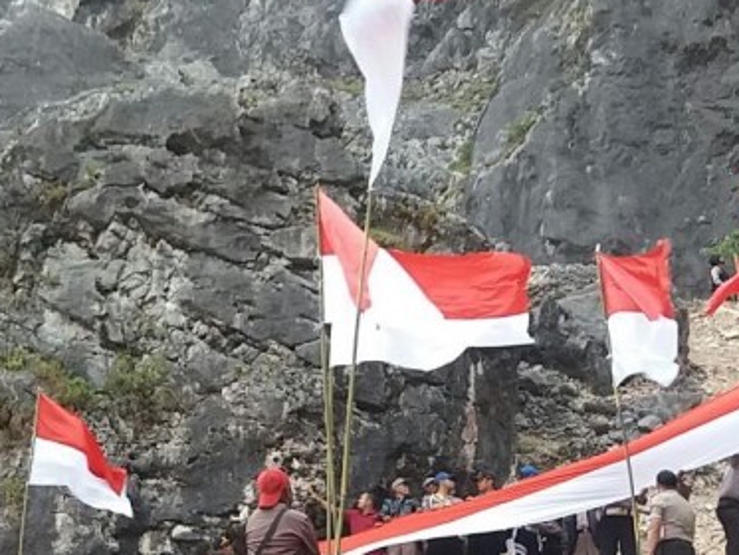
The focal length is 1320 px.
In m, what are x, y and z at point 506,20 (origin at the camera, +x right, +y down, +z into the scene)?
(3.89, -7.34, 38.17)

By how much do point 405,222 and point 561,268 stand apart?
735cm

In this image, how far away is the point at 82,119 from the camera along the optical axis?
16913mm

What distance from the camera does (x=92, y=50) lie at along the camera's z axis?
904 inches

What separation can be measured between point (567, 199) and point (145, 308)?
14.0 metres

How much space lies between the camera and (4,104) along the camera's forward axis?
21.8 meters

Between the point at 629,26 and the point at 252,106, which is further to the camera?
the point at 629,26

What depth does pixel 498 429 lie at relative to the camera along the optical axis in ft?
51.7

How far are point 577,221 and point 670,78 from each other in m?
3.77

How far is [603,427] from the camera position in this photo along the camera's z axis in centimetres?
1731

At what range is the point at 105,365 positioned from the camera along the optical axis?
14523mm

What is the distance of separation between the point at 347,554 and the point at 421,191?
2065 cm

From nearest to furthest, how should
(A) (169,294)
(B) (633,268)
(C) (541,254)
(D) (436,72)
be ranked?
(B) (633,268) → (A) (169,294) → (C) (541,254) → (D) (436,72)

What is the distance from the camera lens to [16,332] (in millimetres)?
15011

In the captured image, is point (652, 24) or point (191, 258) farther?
point (652, 24)

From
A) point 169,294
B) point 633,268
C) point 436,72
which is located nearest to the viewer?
point 633,268

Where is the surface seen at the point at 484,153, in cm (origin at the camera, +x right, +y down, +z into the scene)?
(261, -284, 3057)

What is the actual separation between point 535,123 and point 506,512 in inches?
753

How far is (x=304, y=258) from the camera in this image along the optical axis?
15.6 metres

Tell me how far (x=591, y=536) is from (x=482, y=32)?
94.4 ft

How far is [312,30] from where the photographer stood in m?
41.6

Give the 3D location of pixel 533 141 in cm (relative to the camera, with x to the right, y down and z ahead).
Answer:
(348, -290, 2856)

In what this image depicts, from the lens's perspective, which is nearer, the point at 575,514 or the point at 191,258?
the point at 575,514
